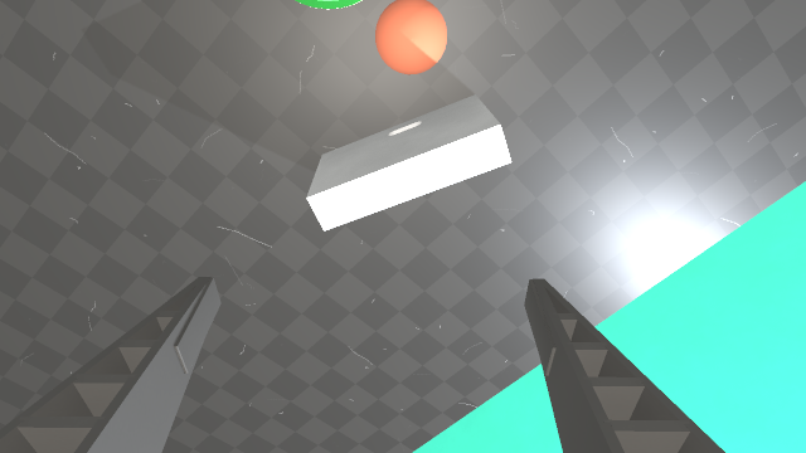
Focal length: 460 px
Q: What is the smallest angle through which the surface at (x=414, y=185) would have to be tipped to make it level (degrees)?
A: Roughly 0°.
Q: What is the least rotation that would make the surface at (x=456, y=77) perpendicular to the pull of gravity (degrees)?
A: Roughly 0°.
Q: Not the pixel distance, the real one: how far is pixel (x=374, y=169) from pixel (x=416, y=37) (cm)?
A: Roughly 7.6cm.
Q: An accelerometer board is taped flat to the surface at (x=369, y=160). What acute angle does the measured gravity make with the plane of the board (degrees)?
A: Roughly 0°.
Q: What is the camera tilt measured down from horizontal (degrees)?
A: Roughly 63°.
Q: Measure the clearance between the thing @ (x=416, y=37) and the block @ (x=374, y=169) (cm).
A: Roughly 3.1cm.
